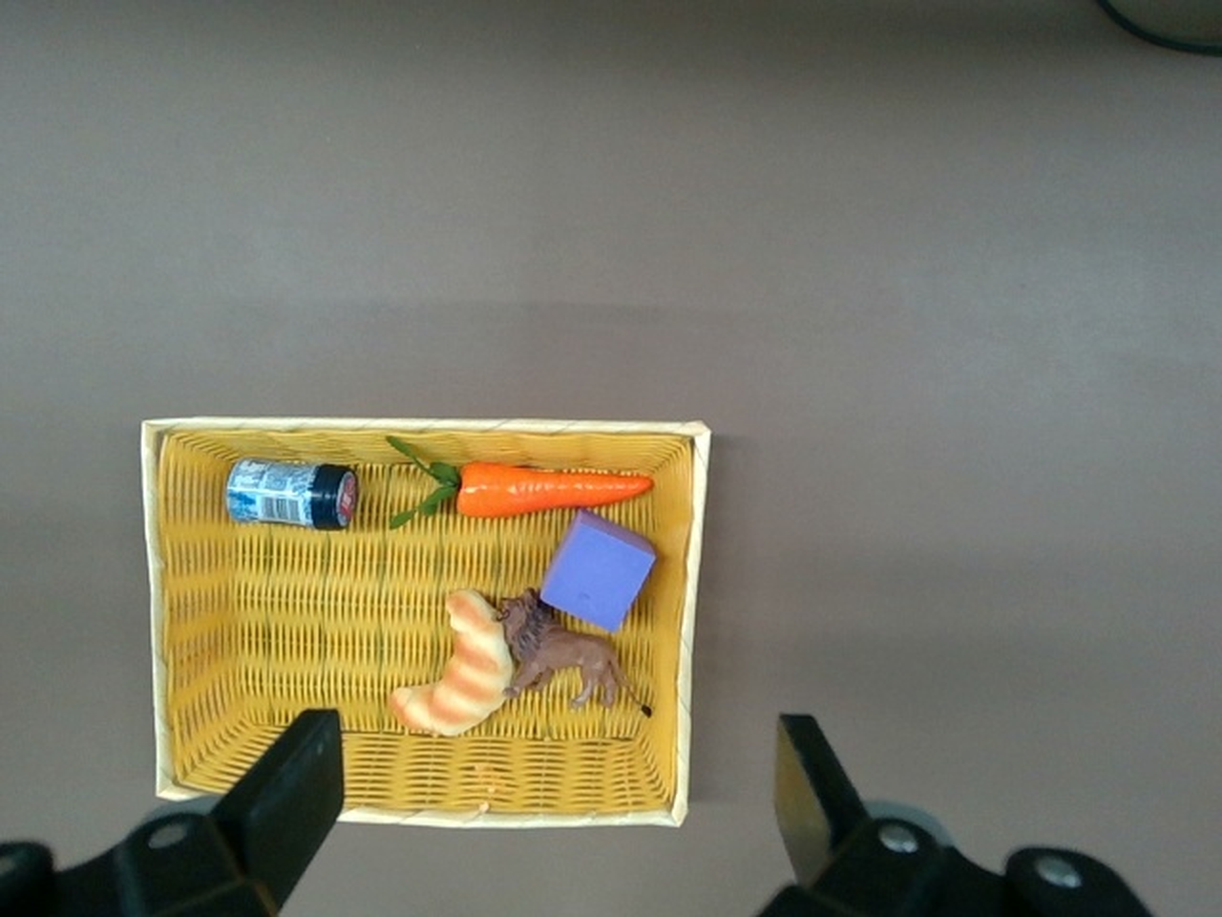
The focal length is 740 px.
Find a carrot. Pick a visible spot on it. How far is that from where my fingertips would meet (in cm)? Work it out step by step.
Where the fingertips would meet: pixel (567, 730), depth ≈ 16.4 cm
Carrot: pixel (554, 490), depth ≈ 53.9 cm
Ahead = object depth − fingertip depth = 53.9 − 16.4 = 37.5 cm
Right of the fingertips ≈ -3.4 cm
Down from the fingertips ≈ -3.9 cm
Total distance = √(ahead² + right² + down²) = √(37.5² + (-3.4)² + (-3.9)²) = 37.9 cm
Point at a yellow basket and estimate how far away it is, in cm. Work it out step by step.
Position in the image: (413, 803)
Edge pixels: (154, 621), (694, 625)
Span in pixels = √((694 − 154)² + (625 − 621)²) = 540 px
Real span ≈ 38.2 cm
Distance from the camera = focal length × real span ÷ span in pixels = 740 × 38.2 ÷ 540 = 52.3 cm
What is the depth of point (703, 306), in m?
0.56
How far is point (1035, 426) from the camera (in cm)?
56.6
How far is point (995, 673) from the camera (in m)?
0.58
